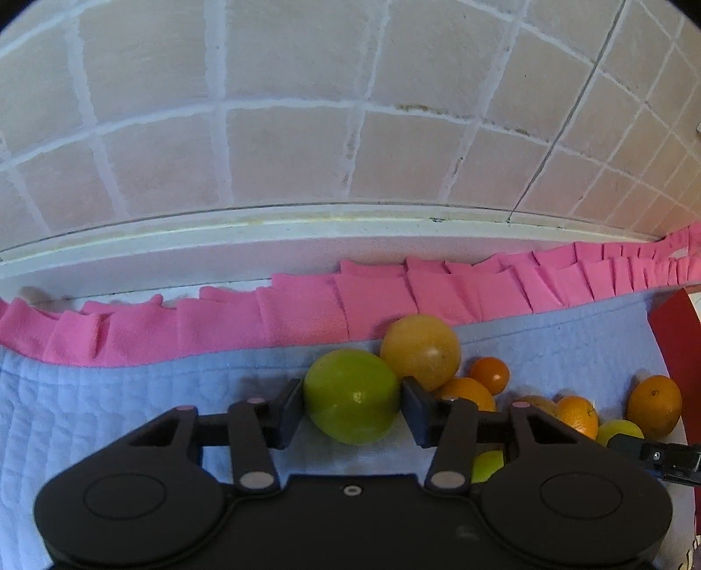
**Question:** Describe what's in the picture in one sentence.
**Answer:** A black gripper holds a green fruit over a blue quilted cloth with a pink ruffled edge, with other orange, yellow and green fruits nearby and a tiled wall behind.

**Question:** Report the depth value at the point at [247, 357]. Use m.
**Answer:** Approx. 0.163 m.

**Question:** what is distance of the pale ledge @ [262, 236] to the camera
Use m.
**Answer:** Approx. 0.202 m.

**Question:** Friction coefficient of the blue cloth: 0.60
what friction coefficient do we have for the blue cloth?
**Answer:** 0.60

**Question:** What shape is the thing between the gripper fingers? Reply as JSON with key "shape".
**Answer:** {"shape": "round"}

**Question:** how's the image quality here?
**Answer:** It's evenly lit but a bit soft and grainy.

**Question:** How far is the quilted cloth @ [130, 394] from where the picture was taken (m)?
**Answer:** Approx. 0.136 m.

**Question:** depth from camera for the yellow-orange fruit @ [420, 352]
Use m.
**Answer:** Approx. 0.160 m.

